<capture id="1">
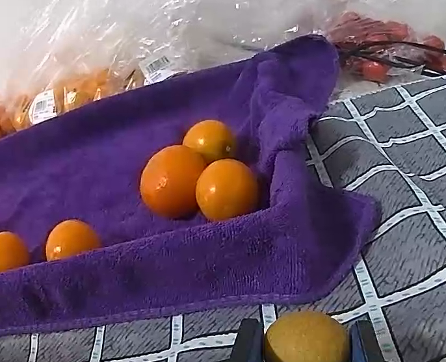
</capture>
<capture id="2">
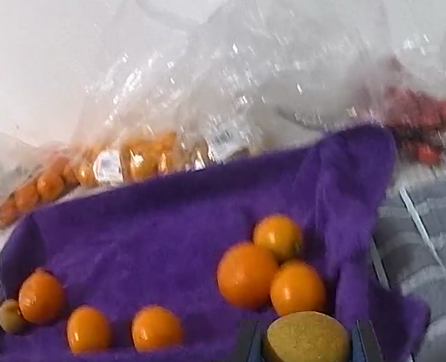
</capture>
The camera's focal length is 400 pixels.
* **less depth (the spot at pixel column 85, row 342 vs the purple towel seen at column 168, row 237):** The spot at pixel column 85, row 342.
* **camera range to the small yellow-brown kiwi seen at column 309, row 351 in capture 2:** 10 cm.
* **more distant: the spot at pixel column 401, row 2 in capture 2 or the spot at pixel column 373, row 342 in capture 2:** The spot at pixel column 401, row 2 in capture 2.
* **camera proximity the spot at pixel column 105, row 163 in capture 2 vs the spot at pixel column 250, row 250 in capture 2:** The spot at pixel column 250, row 250 in capture 2.
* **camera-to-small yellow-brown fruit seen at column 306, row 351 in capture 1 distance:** 10 cm.
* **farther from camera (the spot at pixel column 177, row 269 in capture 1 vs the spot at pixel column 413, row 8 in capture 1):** The spot at pixel column 413, row 8 in capture 1.
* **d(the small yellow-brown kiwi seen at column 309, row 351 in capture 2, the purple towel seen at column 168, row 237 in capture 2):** 25 cm.
